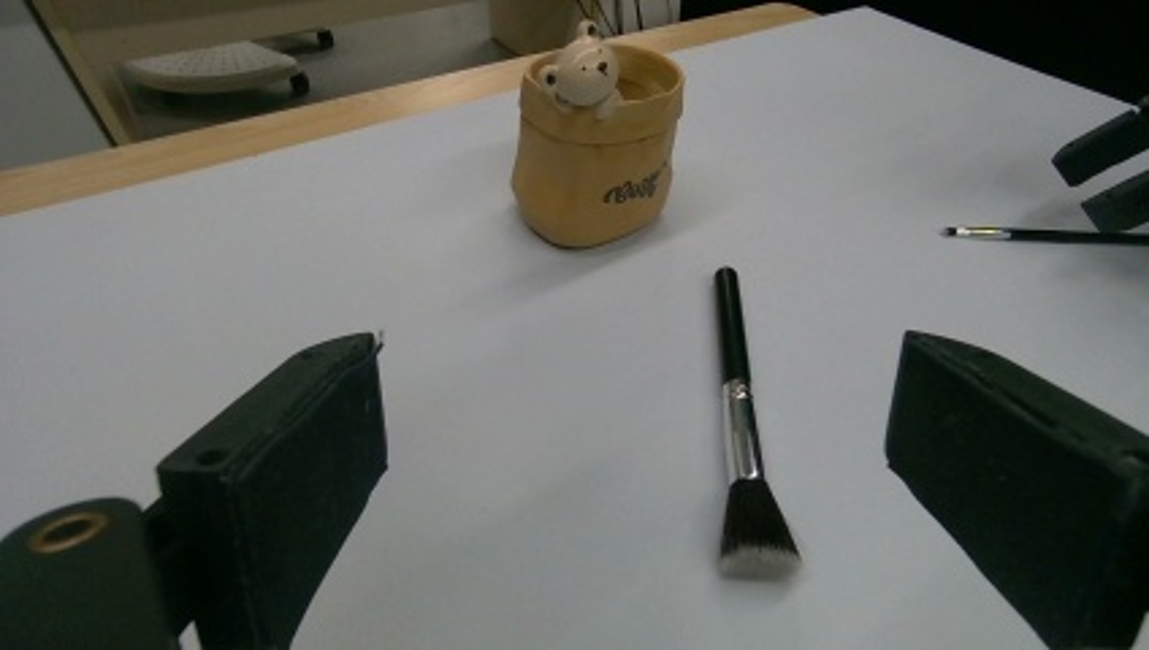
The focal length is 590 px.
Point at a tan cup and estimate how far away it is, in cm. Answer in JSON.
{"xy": [592, 174], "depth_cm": 27.3}
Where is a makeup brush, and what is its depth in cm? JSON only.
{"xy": [760, 548], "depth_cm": 18.2}
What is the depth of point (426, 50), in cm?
198.8
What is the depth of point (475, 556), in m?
0.193
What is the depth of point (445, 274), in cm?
29.0
